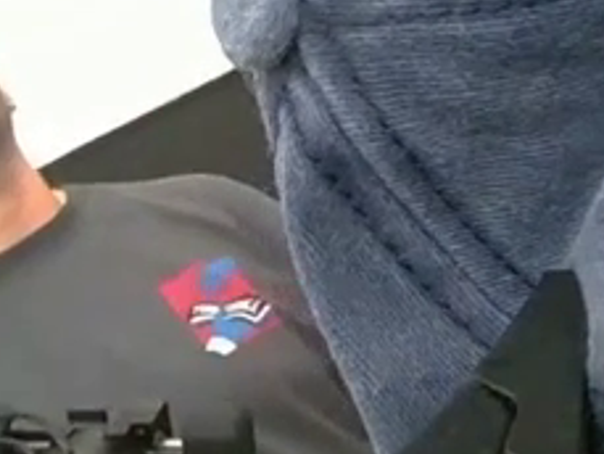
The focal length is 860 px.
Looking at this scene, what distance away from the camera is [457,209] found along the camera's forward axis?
0.120m

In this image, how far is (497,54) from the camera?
0.113m

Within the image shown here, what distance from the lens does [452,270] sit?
0.120m

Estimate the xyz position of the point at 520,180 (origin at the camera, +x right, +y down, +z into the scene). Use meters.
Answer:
(0.030, -0.006, 0.115)

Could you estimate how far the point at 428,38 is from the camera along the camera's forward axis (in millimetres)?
117

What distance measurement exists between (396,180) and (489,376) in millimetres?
52

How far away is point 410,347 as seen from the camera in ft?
0.410

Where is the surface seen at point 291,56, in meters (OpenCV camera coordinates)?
(-0.001, -0.025, 0.129)

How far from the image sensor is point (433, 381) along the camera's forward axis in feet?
0.403

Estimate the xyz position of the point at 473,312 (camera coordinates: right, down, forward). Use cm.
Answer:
(2.4, 1.2, 11.8)

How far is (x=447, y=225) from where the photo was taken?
12.0 cm

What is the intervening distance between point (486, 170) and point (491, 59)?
15 millimetres

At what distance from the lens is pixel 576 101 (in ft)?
0.360

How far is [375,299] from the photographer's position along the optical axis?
0.127 metres
